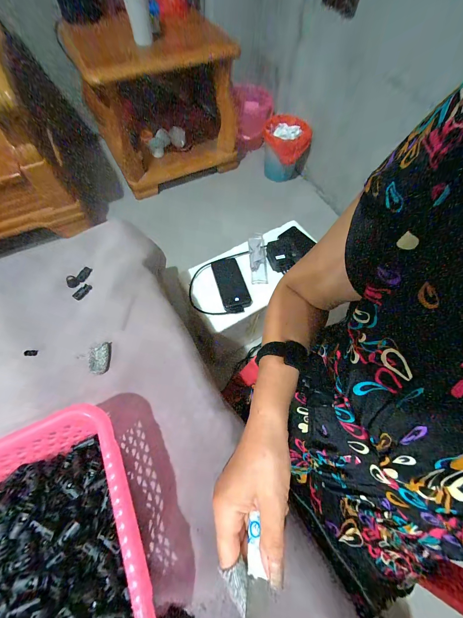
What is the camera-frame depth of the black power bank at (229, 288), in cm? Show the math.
Opposite edges: (222, 258), (240, 312)
Actual size parallel to the image plane ≈ 15.7 cm
Size in the image = √((240 − 222)² + (312 − 258)²) = 57 px
Focal length ≈ 240 px
Depth = focal length × actual size ÷ size in the image = 240 × 15.7 ÷ 57 = 66.1 cm
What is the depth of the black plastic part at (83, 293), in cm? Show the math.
Opposite edges: (74, 299), (89, 284)
Actual size parallel to the image plane ≈ 3.3 cm
Size in the image = √((89 − 74)² + (299 − 284)²) = 21 px
Depth = focal length × actual size ÷ size in the image = 240 × 3.3 ÷ 21 = 37.7 cm
